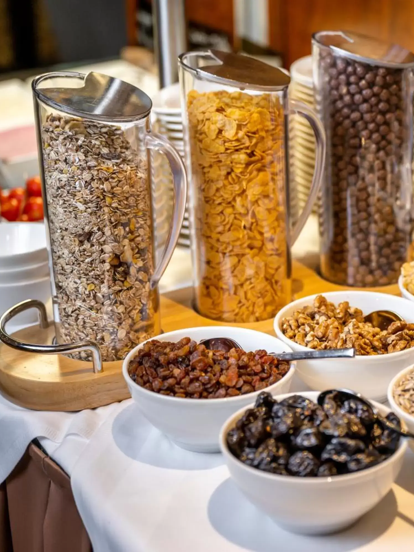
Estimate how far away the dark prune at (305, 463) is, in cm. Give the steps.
Edge pixels: (287, 464), (319, 464)
Physical size ≈ 2.6 cm
Size in pixels = 319 - 287 = 32 px
Focal length ≈ 840 px
Depth = focal length × physical size / size in pixels = 840 × 2.6 / 32 = 68.2 cm
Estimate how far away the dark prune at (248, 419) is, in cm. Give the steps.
Edge pixels: (237, 426), (260, 408)
Physical size ≈ 2.6 cm
Size in pixels = √((260 - 237)² + (426 - 408)²) = 29 px
Depth = focal length × physical size / size in pixels = 840 × 2.6 / 29 = 75.3 cm
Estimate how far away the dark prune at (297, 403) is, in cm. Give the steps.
Edge pixels: (281, 400), (317, 406)
Physical size ≈ 3.3 cm
Size in pixels = √((317 - 281)² + (406 - 400)²) = 36 px
Depth = focal length × physical size / size in pixels = 840 × 3.3 / 36 = 77.0 cm
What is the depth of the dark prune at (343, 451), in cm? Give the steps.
Edge pixels: (325, 445), (363, 451)
Physical size ≈ 3.1 cm
Size in pixels = √((363 - 325)² + (451 - 445)²) = 38 px
Depth = focal length × physical size / size in pixels = 840 × 3.1 / 38 = 68.5 cm
